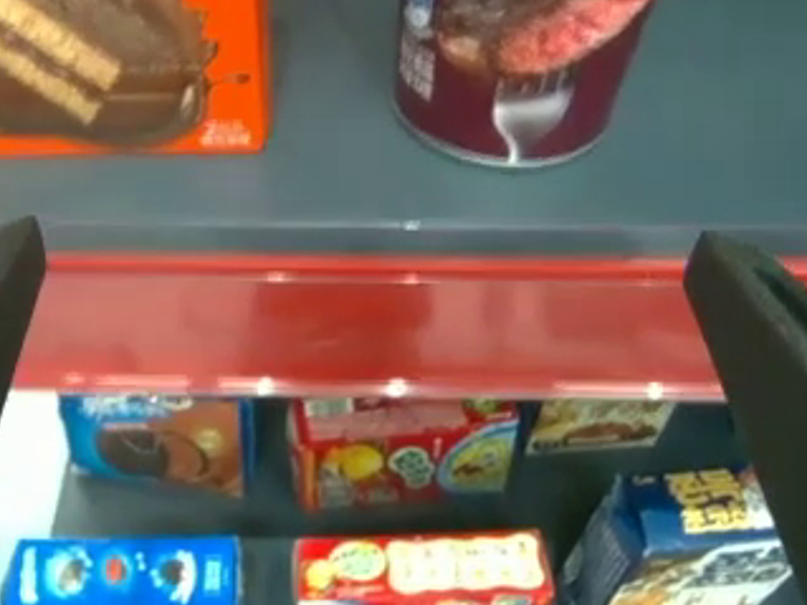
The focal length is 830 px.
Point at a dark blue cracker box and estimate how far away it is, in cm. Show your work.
Pixel: (110, 598)
Endpoints: (3, 604), (238, 600)
Size in the image = √((238 - 3)² + (604 - 600)²) = 235 px
Physical size ≈ 13.2 cm
Depth = focal length × physical size / size in the image = 830 × 13.2 / 235 = 46.6 cm
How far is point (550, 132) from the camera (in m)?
0.22
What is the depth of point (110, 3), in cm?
20.1
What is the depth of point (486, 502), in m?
0.58
